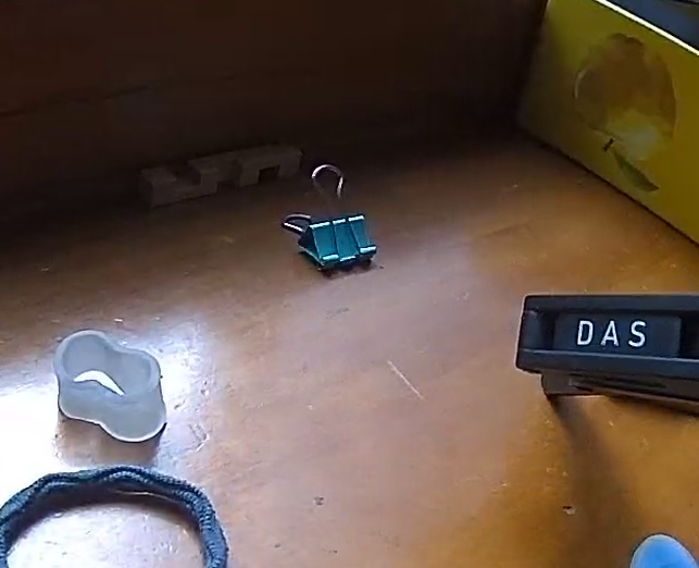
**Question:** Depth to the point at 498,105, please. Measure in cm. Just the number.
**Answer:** 46.3

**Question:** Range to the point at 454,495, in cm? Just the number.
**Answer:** 22.0

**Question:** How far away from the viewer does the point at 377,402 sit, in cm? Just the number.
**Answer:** 24.3

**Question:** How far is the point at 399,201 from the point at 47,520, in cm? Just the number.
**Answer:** 21.9

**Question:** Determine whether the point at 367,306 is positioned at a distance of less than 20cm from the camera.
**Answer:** No.

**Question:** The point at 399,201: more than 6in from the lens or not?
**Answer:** Yes.

